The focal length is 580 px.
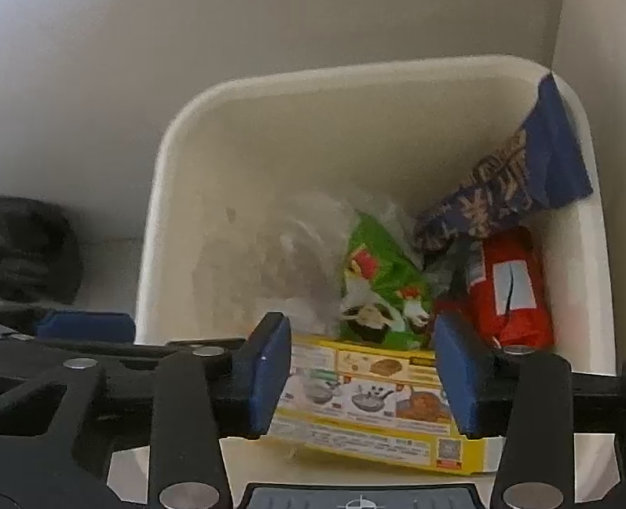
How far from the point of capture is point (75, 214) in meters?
0.64

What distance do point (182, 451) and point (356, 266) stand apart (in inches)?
9.21

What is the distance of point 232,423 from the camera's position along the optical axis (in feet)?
0.27

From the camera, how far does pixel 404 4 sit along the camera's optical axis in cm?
30.6

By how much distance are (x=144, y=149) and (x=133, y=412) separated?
17.64 inches

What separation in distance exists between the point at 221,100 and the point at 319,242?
93mm

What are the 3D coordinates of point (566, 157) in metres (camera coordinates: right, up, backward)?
(0.102, 0.038, -0.218)

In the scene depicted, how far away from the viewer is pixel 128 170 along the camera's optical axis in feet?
1.77

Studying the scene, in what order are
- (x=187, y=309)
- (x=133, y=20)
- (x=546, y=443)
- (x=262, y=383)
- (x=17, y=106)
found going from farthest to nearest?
(x=17, y=106) > (x=133, y=20) > (x=187, y=309) > (x=262, y=383) > (x=546, y=443)

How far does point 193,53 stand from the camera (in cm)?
36.6

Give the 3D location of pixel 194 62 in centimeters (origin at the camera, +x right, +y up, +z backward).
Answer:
(-8.2, 12.7, -37.5)

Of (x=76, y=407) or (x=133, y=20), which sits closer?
(x=76, y=407)

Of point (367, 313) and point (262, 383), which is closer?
point (262, 383)

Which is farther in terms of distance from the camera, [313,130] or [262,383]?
[313,130]

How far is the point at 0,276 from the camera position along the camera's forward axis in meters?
0.69

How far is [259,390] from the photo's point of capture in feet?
0.28

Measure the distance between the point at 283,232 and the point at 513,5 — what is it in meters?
0.18

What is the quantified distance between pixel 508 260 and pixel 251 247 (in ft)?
0.42

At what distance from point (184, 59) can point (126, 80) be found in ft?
0.18

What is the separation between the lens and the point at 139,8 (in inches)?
12.75

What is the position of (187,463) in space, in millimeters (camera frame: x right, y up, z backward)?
(-15, -25, -66)

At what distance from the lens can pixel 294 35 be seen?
0.34 meters

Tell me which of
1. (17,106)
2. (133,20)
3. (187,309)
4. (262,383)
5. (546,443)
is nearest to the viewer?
(546,443)
